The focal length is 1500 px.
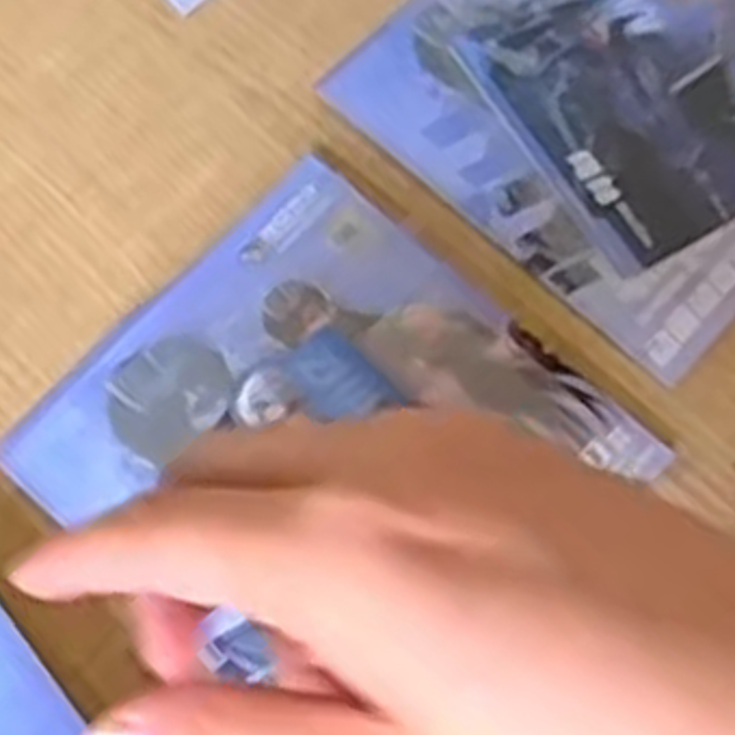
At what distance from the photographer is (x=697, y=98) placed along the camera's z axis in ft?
1.510

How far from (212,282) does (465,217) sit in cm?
7.8

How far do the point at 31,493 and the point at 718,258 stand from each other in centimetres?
20.8

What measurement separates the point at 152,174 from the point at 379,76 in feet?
0.248

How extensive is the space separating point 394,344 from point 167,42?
125mm

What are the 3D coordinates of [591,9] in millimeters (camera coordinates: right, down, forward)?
(69, -111, 466)

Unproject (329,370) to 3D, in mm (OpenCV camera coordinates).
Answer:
(-11, 1, 421)

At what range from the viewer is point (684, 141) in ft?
1.484

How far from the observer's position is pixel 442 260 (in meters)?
0.439

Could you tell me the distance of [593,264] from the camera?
0.443m

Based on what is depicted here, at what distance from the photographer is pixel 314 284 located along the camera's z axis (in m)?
0.432

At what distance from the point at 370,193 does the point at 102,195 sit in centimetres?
8.1

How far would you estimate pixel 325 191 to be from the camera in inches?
17.29

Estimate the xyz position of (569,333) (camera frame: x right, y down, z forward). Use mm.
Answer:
(58, -10, 441)

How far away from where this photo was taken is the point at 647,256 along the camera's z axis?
0.444 metres

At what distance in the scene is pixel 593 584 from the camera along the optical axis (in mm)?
280

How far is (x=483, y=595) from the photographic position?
27.5cm

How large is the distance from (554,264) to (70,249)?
0.466 ft
